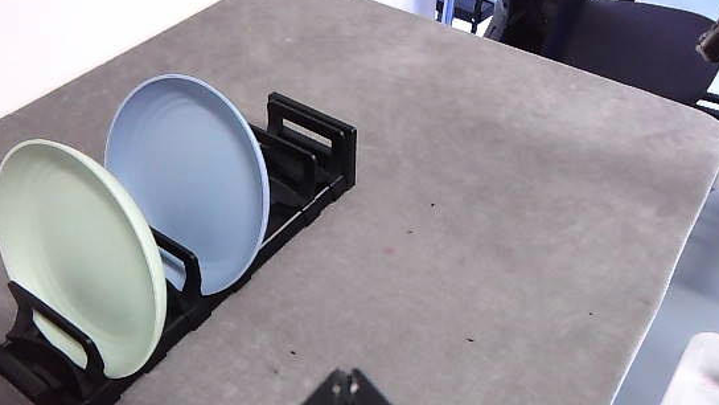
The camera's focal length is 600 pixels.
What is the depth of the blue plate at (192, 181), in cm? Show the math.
True size: about 18.4 cm
Edges: (133, 89), (257, 248)
Size in the image = sqrt((257 - 133)^2 + (248 - 89)^2) = 202 px
Distance from the camera = focal length * true size / size in the image = 600 * 18.4 / 202 = 54.7 cm
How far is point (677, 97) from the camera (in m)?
1.420
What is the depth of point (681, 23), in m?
1.572
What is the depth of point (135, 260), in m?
0.467
